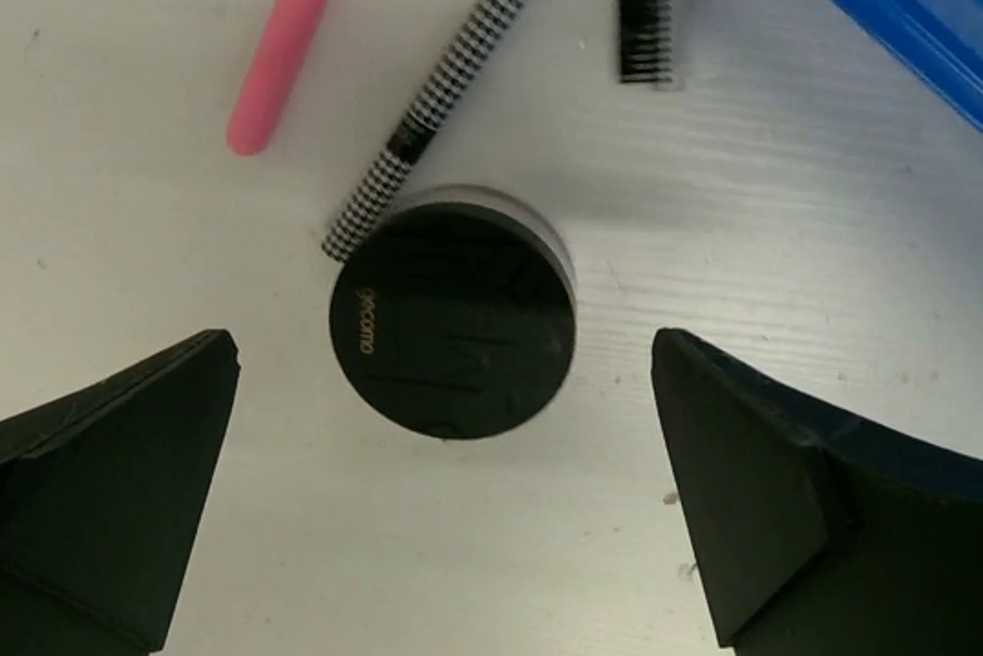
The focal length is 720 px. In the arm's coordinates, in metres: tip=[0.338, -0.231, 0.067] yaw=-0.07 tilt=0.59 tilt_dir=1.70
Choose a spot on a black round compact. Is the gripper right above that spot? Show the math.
Black round compact: pixel (454, 300)
Where the gripper would land: (455, 300)
Error right in the image ≈ -0.001 m
Error up in the image ≈ 0.000 m
Image right, in the arm's axes = (cos(yaw), sin(yaw)) = (cos(-0.07), sin(-0.07)) = (0.998, -0.070)
Image up, in the arm's axes = (-sin(yaw), cos(yaw)) = (0.070, 0.998)
Move = error right · image right + error up · image up = -0.001 · (0.998, -0.070) + 0.000 · (0.070, 0.998) = (-0.001, 0.000) m
Goal = tip + move = (0.338, -0.231) + (-0.001, 0.000) = (0.337, -0.231) m
Distance to move = √((-0.001)² + 0.000²) = 0.001 m
Lined up (within 0.02 m)? 0.001 < 0.02, so yes
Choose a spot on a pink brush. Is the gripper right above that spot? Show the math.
Pink brush: pixel (291, 44)
Where the gripper would land: (455, 300)
Error right in the image ≈ -0.044 m
Error up in the image ≈ 0.059 m
Image right, in the arm's axes = (cos(yaw), sin(yaw)) = (cos(-0.07), sin(-0.07)) = (0.998, -0.070)
Image up, in the arm's axes = (-sin(yaw), cos(yaw)) = (0.070, 0.998)
Move = error right · image right + error up · image up = -0.044 · (0.998, -0.070) + 0.059 · (0.070, 0.998) = (-0.040, 0.062) m
Goal = tip + move = (0.338, -0.231) + (-0.040, 0.062) = (0.298, -0.169) m
Distance to move = √((-0.040)² + 0.062²) = 0.074 m
Lined up (within 0.02 m)? 0.074 ≥ 0.02, so no
